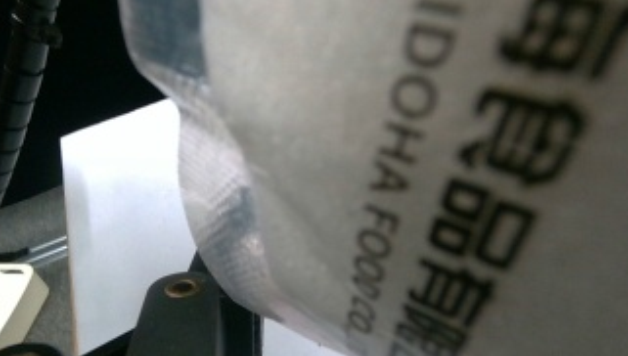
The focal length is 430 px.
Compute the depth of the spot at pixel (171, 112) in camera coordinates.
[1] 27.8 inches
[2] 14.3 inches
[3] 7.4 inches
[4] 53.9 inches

2

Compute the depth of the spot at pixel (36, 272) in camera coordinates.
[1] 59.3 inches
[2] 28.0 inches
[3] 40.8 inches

3

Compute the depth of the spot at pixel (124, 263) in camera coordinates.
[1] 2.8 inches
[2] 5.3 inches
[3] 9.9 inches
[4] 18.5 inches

3

